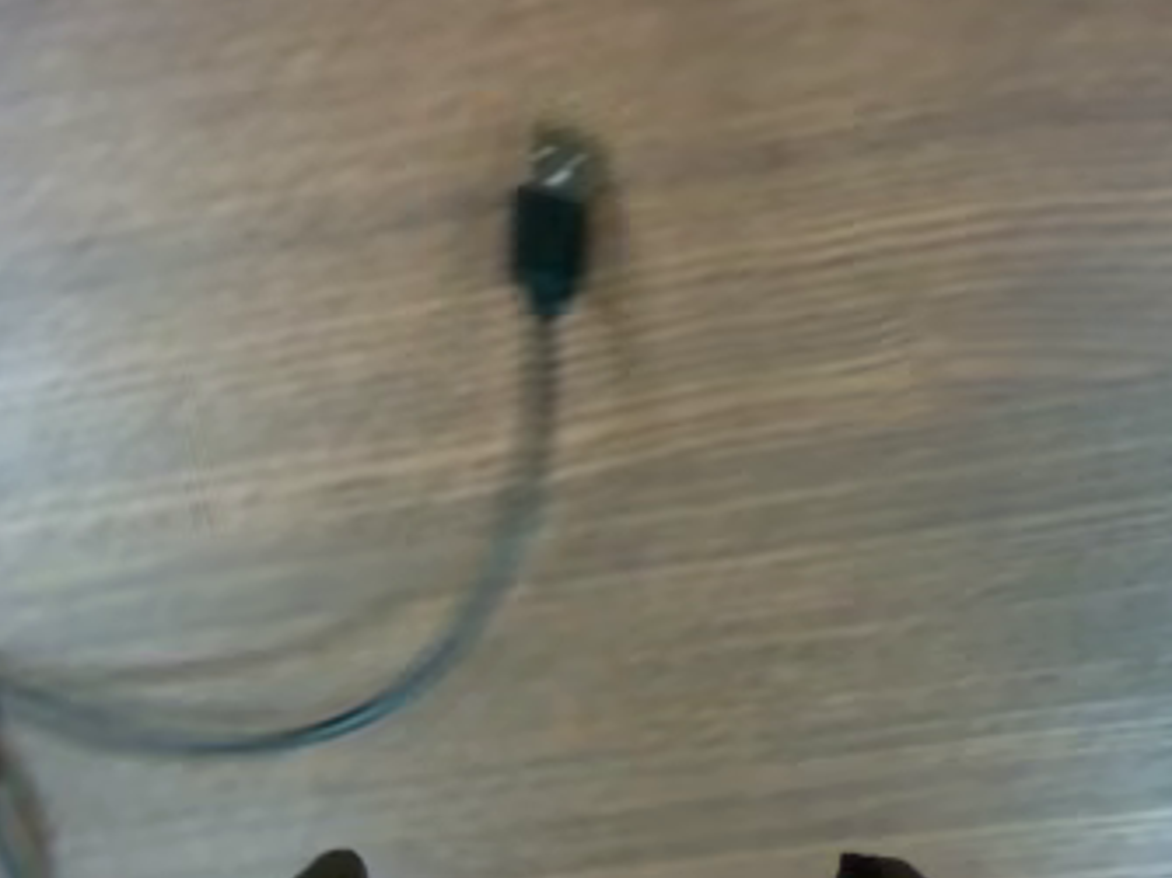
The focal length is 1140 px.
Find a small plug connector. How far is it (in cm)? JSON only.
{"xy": [547, 250], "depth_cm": 21.0}
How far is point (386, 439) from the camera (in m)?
0.219
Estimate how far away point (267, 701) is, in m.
0.229
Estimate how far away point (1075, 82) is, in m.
0.208
